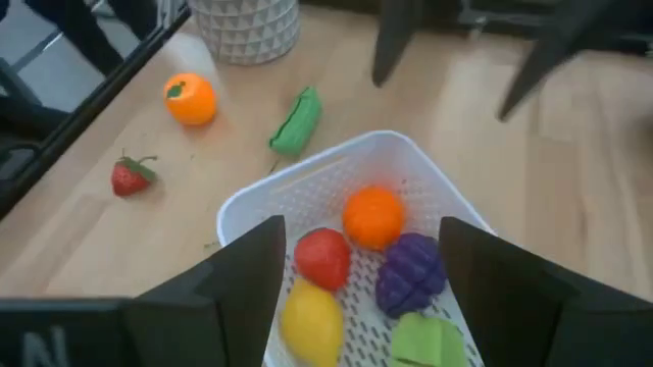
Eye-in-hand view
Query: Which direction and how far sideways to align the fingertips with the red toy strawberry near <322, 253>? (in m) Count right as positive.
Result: -0.013
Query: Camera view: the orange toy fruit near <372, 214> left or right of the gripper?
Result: right
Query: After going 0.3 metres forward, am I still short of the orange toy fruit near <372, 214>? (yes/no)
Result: No
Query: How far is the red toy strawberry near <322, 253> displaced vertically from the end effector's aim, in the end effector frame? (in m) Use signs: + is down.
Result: 0.080
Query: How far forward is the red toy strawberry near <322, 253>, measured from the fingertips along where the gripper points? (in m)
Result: 0.113
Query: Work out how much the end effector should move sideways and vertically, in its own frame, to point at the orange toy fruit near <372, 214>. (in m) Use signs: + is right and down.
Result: 0.027, 0.061
